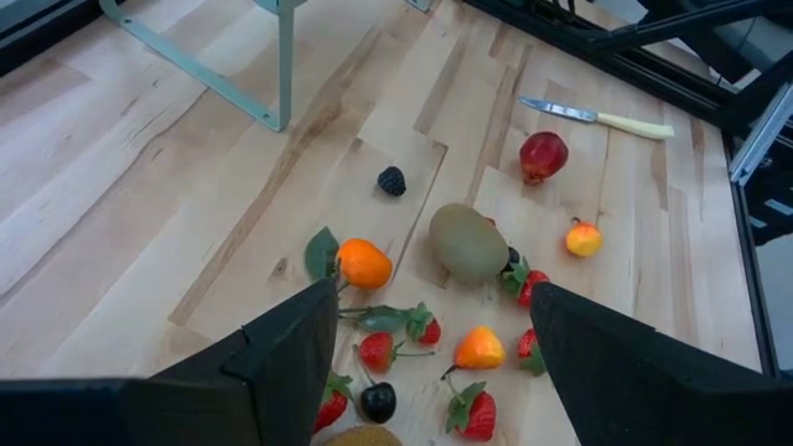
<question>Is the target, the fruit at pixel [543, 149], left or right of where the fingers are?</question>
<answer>right</answer>
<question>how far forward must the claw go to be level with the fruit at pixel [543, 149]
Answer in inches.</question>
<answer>12.2</answer>
